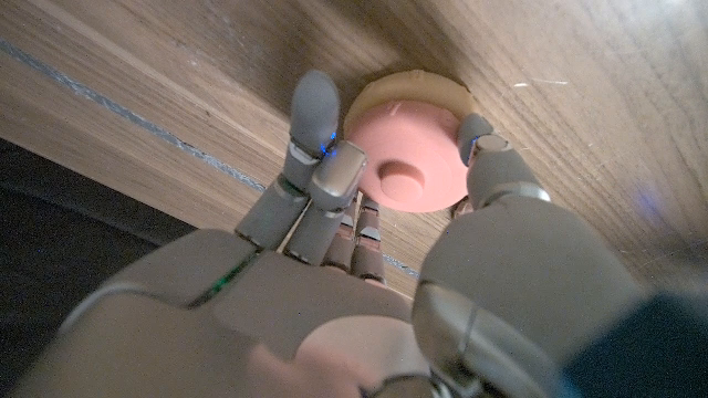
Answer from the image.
Need depth of the spot at <101, 274> from the camera.
(A) 8.0 inches
(B) 14.6 inches
(C) 26.5 inches
(D) 48.2 inches
-> B
Tell me the distance from the viewpoint to the spot at <368, 136>.
(A) 5.3 inches
(B) 3.0 inches
-> A
In the actual world, the spot at <139, 108> is how far from the spot at <368, 136>?
(A) 3.8 inches
(B) 9.0 inches
(C) 5.9 inches
(D) 13.9 inches
-> B
